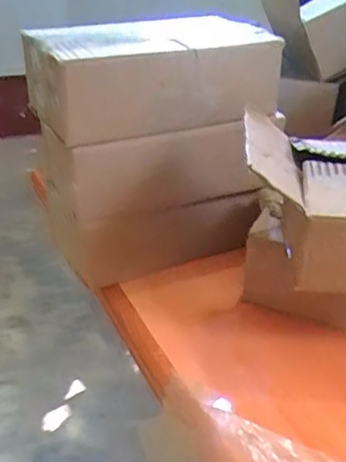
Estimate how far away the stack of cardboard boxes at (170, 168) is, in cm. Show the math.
Edges: (135, 21), (135, 278)
True size ~ 24.7 cm
Size in the image = 278 - 21 = 257 px
Focal length ~ 560 px
Distance = focal length * true size / size in the image = 560 * 24.7 / 257 = 53.8 cm
